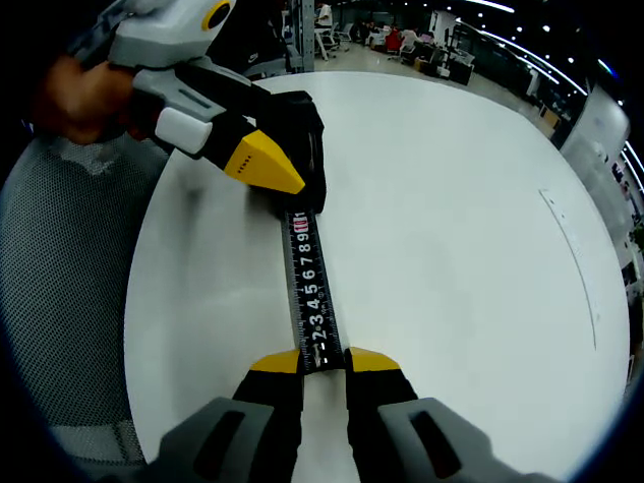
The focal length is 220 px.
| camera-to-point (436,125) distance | 27.4 cm. |
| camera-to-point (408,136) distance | 24.6 cm. |
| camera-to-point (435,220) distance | 17.5 cm. |
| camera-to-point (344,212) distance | 17.9 cm. |
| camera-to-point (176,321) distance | 13.0 cm. |
